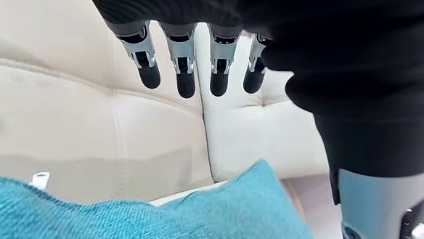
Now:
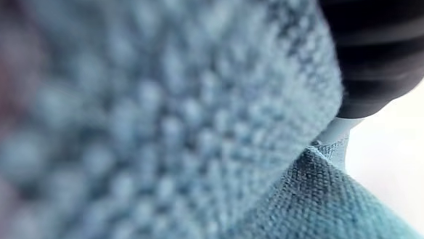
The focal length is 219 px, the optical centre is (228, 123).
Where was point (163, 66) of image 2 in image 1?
out of view
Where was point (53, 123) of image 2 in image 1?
out of view
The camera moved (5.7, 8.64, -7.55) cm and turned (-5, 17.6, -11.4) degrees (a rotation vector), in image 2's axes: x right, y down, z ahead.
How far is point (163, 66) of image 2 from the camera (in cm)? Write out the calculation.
Same point in image 1: out of view, so can't triangulate
Estimated depth ~ 3.3 cm
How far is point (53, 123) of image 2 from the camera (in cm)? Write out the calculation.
Same point in image 1: out of view, so can't triangulate
Estimated depth ~ 3.0 cm
